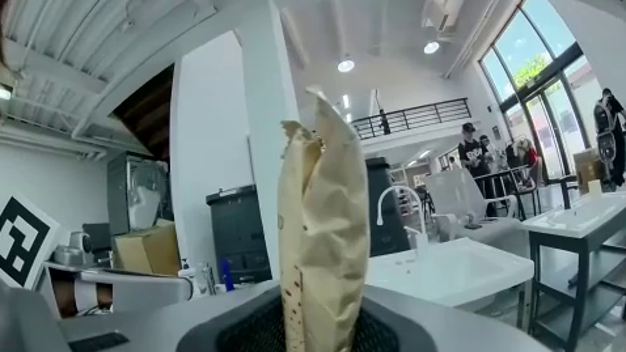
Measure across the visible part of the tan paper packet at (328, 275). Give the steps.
Real span ≈ 3.5 cm
Opposite edges: (280, 275), (366, 275)
Apparent span = 366 - 280 = 86 px
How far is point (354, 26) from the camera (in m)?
4.539
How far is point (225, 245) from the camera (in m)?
1.279
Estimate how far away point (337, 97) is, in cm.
619.3
